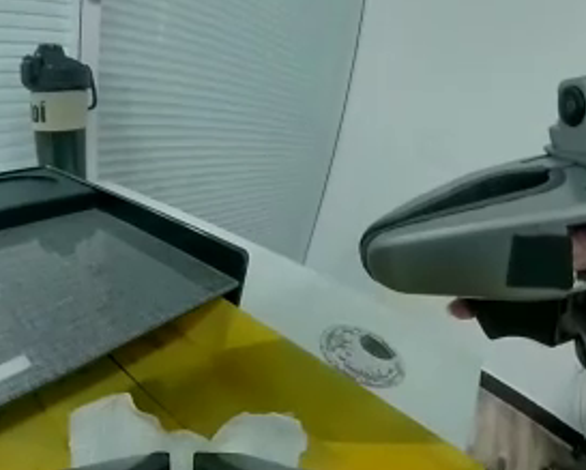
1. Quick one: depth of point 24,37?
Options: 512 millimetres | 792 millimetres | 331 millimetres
331 millimetres
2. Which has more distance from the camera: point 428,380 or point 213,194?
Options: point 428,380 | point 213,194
point 213,194
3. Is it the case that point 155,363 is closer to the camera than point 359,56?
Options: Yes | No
Yes
